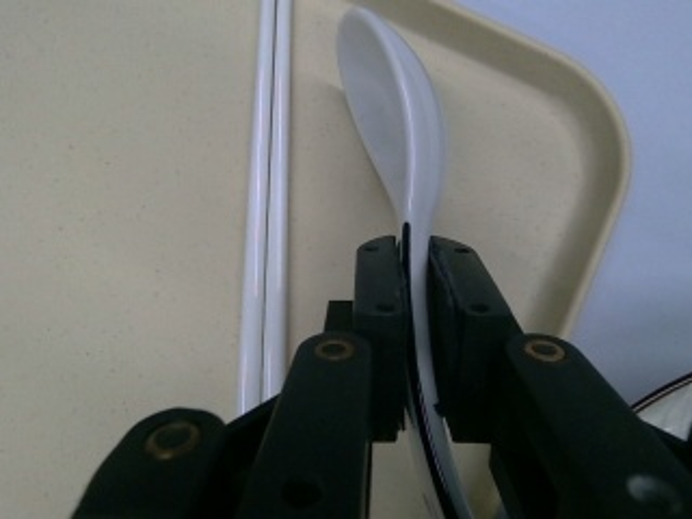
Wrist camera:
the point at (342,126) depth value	7.4 inches
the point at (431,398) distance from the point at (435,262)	1.2 inches
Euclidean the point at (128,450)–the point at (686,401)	7.0 inches
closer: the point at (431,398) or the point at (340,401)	the point at (340,401)
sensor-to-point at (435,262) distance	4.0 inches
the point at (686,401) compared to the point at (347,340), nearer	the point at (347,340)
